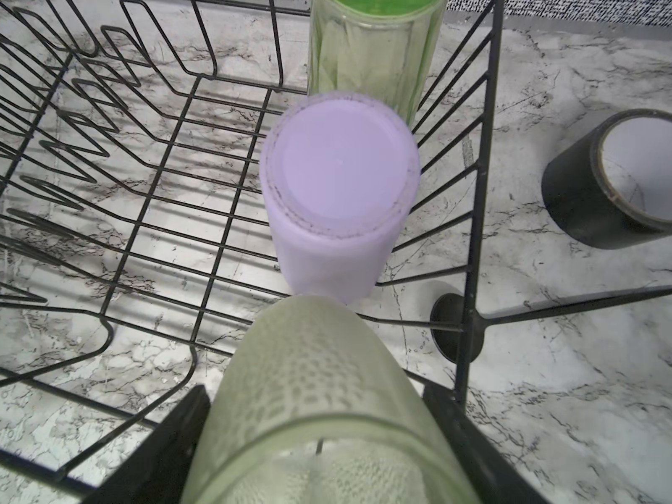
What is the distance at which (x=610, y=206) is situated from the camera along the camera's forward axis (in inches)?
8.56

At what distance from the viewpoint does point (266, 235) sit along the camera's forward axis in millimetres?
256

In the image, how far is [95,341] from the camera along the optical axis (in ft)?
0.767

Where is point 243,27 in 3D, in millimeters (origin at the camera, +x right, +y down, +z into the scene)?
(-108, -242, 312)

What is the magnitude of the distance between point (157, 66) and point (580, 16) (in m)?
0.483

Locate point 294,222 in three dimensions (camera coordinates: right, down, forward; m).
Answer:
(-0.015, -0.010, 0.098)

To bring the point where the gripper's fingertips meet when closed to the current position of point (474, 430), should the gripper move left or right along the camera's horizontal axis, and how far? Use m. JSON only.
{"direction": "right", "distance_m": 0.042}

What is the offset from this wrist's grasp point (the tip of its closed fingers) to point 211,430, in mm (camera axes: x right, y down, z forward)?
(-25, -7, -27)

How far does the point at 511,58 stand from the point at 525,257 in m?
0.200

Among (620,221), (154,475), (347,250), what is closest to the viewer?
(154,475)

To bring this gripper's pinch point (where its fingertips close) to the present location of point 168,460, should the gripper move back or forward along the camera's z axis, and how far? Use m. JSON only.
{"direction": "back", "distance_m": 0.028}

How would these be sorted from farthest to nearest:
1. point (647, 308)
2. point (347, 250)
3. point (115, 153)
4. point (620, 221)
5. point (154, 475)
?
point (115, 153)
point (647, 308)
point (620, 221)
point (347, 250)
point (154, 475)

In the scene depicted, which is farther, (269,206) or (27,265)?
(27,265)

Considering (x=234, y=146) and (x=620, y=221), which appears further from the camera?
(x=234, y=146)

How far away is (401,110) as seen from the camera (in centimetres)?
16.5

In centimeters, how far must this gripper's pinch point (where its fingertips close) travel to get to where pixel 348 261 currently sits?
4.8

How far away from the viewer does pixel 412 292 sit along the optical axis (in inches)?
9.72

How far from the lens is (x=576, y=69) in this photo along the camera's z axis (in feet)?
0.985

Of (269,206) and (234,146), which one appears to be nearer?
(269,206)

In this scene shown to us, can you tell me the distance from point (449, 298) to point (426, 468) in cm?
18.0

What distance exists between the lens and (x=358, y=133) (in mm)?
106

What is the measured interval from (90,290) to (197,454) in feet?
0.854

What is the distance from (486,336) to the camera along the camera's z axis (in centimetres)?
23.9

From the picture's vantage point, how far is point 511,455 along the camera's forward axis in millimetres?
221

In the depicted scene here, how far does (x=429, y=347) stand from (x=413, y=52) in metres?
0.194

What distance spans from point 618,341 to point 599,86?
229 millimetres

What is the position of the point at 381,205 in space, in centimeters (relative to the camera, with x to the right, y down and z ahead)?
(1.5, -1.6, 10.1)
